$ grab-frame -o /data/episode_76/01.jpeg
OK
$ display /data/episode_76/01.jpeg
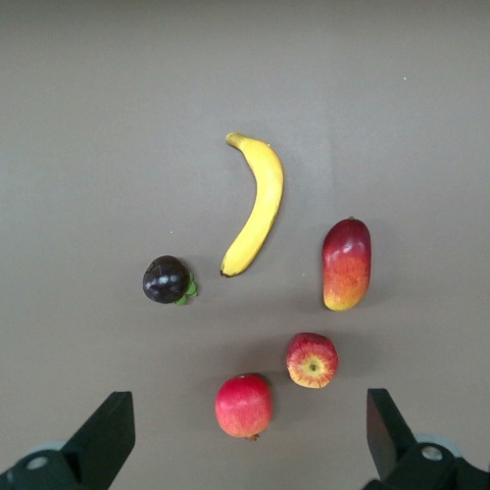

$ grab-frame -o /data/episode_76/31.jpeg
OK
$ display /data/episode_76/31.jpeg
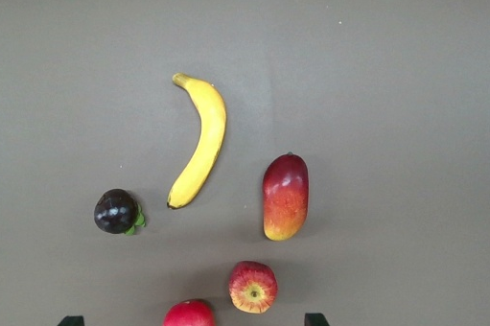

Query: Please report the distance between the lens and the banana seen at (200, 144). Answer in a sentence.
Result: From the viewpoint of this photo, the banana seen at (200, 144) is 50.9 cm away.
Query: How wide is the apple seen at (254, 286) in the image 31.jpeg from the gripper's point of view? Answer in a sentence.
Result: The true width of the apple seen at (254, 286) in the image 31.jpeg is 6.6 cm.
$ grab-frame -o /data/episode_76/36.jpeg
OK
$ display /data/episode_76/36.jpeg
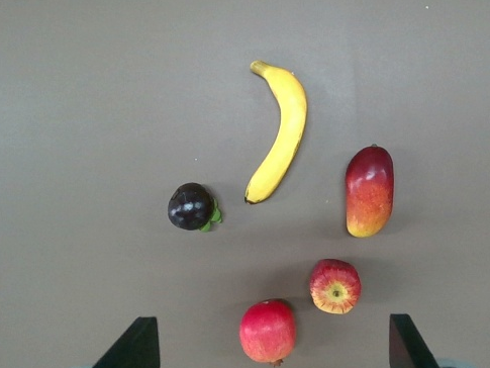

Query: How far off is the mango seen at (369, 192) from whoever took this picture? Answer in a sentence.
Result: Measured from the camera, the mango seen at (369, 192) is 49.5 cm away.
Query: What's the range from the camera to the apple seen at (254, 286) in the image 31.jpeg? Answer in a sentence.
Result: The depth of the apple seen at (254, 286) in the image 31.jpeg is 49.9 cm.
